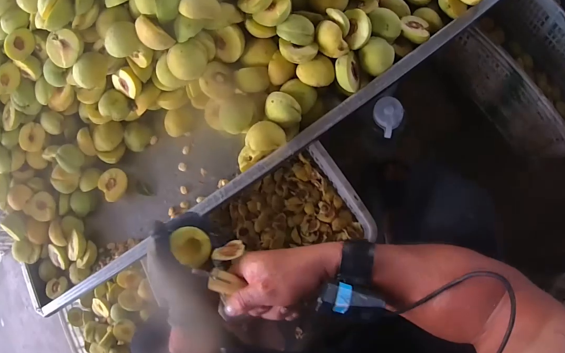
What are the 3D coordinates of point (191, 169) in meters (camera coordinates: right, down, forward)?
(-0.153, -0.012, 0.531)

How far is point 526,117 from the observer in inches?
25.97

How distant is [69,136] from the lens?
540 millimetres

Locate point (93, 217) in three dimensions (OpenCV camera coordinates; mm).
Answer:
(-370, 85, 555)

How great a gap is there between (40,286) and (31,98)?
0.393 metres

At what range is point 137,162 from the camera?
0.559 meters

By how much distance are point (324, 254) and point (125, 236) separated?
0.379m

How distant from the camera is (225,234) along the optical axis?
0.742 metres

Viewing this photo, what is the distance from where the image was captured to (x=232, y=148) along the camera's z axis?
51.5 centimetres

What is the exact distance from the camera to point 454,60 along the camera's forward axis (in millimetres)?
703

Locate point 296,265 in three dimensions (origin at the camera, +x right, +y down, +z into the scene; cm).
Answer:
(1.6, 9.3, 33.0)

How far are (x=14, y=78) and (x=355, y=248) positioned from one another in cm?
60.3

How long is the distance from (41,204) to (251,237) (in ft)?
1.513

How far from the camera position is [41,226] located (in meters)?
0.514

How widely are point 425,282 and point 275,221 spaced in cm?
45.2

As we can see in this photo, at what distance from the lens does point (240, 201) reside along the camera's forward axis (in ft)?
2.485

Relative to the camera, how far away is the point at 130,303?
0.642 metres

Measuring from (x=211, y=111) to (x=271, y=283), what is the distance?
0.300 meters
